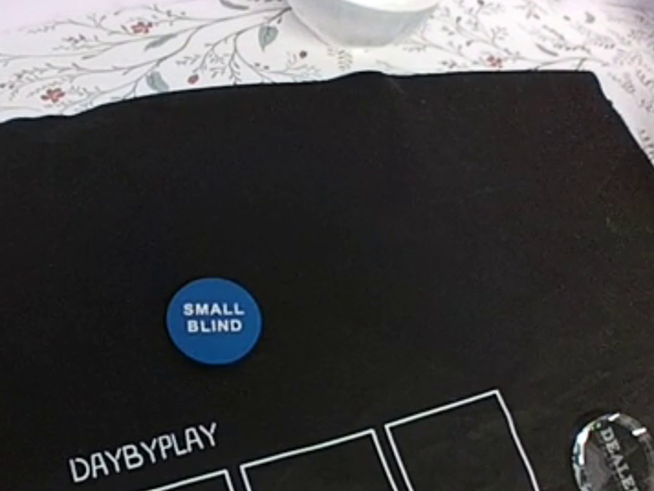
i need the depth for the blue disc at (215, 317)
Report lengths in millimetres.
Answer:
around 319 mm
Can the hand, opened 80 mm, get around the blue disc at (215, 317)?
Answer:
yes
